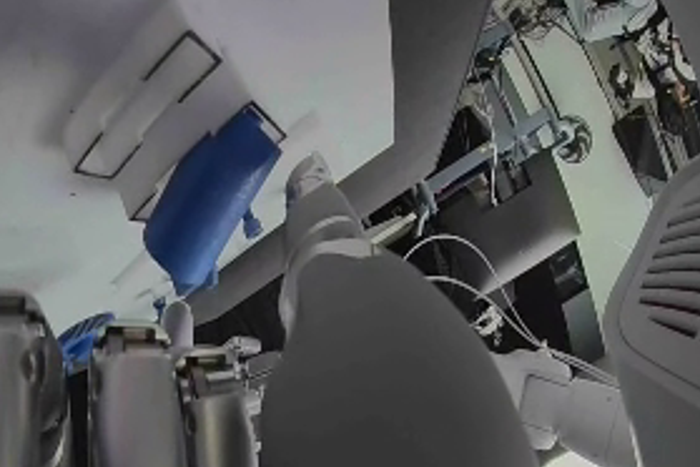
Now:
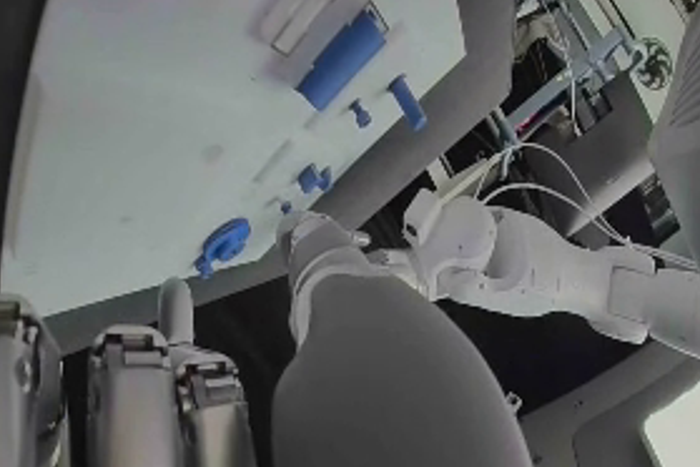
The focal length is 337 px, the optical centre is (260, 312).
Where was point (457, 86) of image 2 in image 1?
[379, 171]
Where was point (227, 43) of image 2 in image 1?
[9, 165]
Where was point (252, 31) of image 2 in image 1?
[50, 136]
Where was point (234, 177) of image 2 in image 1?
[76, 291]
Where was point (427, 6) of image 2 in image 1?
[353, 92]
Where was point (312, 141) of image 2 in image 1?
hidden
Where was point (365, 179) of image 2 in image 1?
[264, 255]
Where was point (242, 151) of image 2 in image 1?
[79, 269]
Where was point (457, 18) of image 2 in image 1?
[391, 106]
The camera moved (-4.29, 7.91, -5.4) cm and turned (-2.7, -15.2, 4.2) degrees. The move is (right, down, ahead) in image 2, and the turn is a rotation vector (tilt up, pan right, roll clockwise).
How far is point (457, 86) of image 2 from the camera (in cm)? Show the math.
Same point in image 1: (379, 171)
Lens distortion: too large to triangulate
Estimated depth ≈ 38.5 cm
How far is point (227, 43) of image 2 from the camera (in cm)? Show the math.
Same point in image 1: (9, 165)
Lens distortion: too large to triangulate
Estimated depth ≈ 16.3 cm
